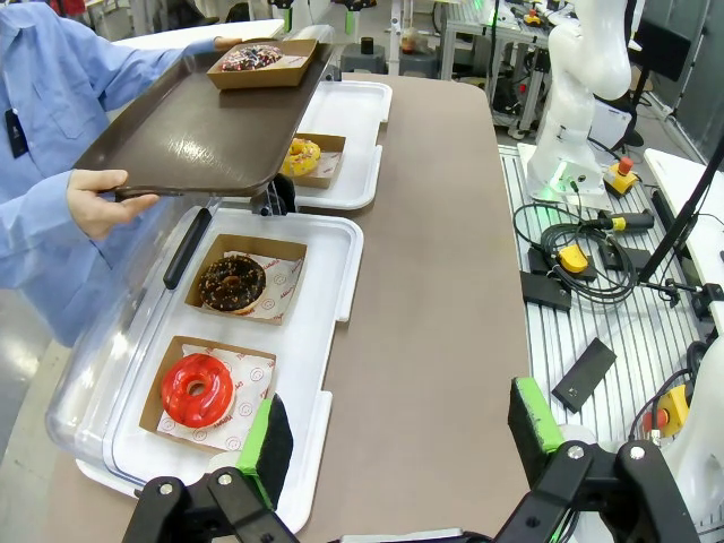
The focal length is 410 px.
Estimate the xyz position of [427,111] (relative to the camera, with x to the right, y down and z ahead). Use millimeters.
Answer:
(152, -381, 884)

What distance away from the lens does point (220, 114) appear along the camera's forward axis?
0.505 m

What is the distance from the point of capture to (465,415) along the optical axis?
46.2 centimetres

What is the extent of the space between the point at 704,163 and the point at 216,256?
3.786 metres

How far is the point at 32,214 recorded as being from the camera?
1.100 ft

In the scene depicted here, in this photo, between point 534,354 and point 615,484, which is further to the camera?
point 534,354

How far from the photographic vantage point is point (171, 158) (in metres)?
0.450

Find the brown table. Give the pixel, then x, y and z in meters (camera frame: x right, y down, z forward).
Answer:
(429,282), at (0.098, 0.007, 0.583)

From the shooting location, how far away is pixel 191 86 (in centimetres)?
57.3

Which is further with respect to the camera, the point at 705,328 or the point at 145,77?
the point at 705,328

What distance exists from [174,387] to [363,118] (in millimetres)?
667

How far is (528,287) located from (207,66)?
0.716 meters

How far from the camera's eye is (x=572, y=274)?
0.757 metres

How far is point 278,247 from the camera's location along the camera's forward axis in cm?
58.6

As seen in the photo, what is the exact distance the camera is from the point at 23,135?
41.0 cm

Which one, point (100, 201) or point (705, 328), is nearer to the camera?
point (100, 201)

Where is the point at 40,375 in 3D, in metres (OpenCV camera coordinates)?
(-1.405, 0.429, 1.363)

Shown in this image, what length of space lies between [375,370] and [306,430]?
11.5 centimetres
